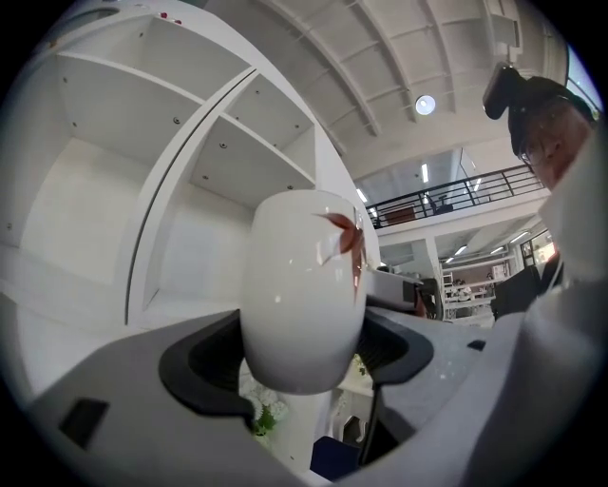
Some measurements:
[request] How far off is pixel (275, 117) from whoever took this picture? Round it. Tell me briefly.
[reply] Roughly 42 centimeters.
[request] From pixel (275, 117), how far is pixel (361, 315)? Round it. Tell me briefly.
[reply] Roughly 61 centimeters.
[request] Quick one: depth of pixel (409, 145)? Round it. Tell me briefly.
[reply] Looks like 270 centimeters.
[request] distance between pixel (417, 165) and pixel (307, 216)? Round it. Tell me briefly.
[reply] Best guess: 475 centimeters.
